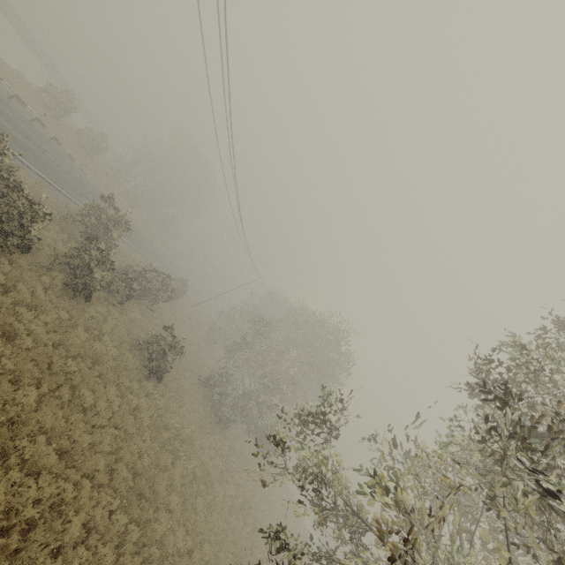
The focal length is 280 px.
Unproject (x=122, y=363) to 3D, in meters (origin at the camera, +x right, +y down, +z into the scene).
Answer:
(-8.46, 4.26, 14.91)

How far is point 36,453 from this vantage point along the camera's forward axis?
7566mm

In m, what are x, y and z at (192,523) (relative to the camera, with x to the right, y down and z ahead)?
(-4.07, 10.96, 12.82)

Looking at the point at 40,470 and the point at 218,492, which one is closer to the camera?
the point at 40,470

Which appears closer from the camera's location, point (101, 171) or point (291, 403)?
point (291, 403)

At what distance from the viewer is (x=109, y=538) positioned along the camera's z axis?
845cm

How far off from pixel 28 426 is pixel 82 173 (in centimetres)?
2786

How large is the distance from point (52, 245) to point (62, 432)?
1036cm

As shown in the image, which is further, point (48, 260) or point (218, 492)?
point (218, 492)

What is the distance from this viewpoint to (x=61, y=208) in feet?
60.0

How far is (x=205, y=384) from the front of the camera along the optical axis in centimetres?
2494

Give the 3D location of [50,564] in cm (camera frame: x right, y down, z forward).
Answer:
(-529, 644, 645)

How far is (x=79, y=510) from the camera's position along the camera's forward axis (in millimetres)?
8148

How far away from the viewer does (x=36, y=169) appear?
18.1 m

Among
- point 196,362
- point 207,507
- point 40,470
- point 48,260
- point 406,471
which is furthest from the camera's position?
point 196,362

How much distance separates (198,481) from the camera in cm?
1506

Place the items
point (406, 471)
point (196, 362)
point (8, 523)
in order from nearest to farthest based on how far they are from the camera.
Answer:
1. point (406, 471)
2. point (8, 523)
3. point (196, 362)

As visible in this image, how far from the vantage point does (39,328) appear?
10.3 meters

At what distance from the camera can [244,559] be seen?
1471 centimetres

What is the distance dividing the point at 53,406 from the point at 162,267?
3352 centimetres
